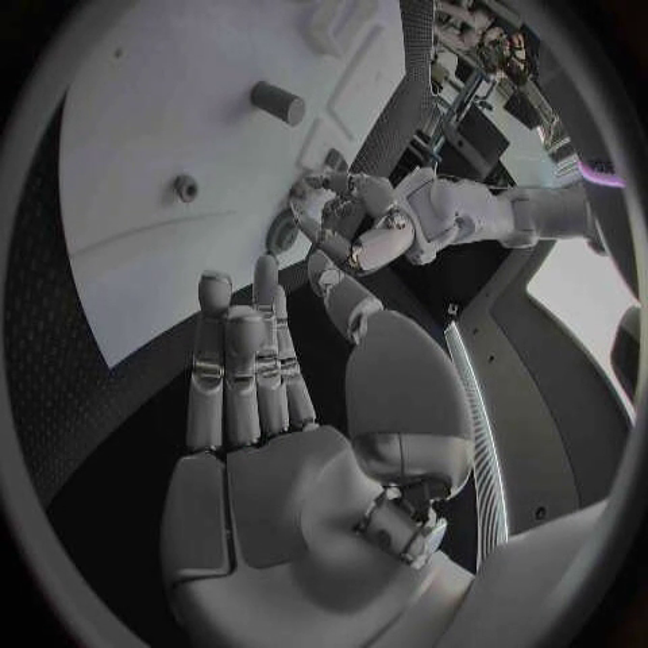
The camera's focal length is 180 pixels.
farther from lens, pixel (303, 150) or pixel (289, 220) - Pixel (289, 220)
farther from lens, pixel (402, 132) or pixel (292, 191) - Pixel (402, 132)
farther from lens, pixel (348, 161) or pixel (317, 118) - Pixel (348, 161)
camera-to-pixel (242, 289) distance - 25.8 cm
